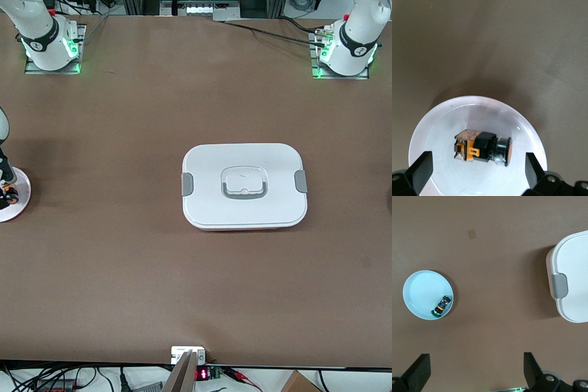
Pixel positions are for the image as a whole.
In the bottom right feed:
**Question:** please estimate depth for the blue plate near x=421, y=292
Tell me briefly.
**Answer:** Roughly 58.6 cm.

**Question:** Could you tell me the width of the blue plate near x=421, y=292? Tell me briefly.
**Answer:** Just about 18.7 cm.

